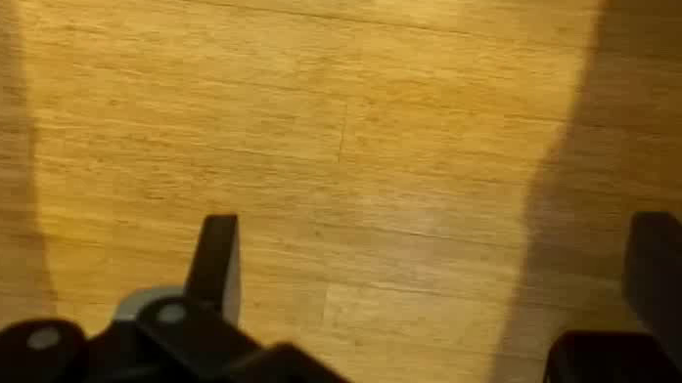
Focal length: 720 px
Operator: how far the surface at <508, 298> from the surface at <576, 196>
a. 0.26 m b. 0.51 m c. 0.13 m
Robot: a
Operator: How far into the scene is the surface at <381, 215>, counting from the camera?
a. 1.39 m b. 0.89 m
Robot: a
Operator: What depth does the camera see the surface at <83, 292> at?
a. 0.83 m b. 1.49 m c. 4.81 m d. 2.68 m
Robot: b
Operator: Is the surface at <175, 249> more remote from the camera than the surface at <315, 8>?
a. Yes b. No
Robot: a
Operator: Give me the depth of the surface at <576, 196>.
a. 0.75 m b. 1.37 m
Robot: b
Operator: The surface at <508, 298> — depth?
a. 2.89 m b. 1.48 m
Robot: b
Operator: What distance is the surface at <386, 137> from the camera at?
a. 0.62 m b. 1.31 m c. 5.81 m d. 2.76 m
Robot: b
Operator: Estimate how far the surface at <175, 249> lies from the surface at <386, 137> in the physical scene.
a. 0.49 m b. 1.00 m c. 0.24 m
Robot: a
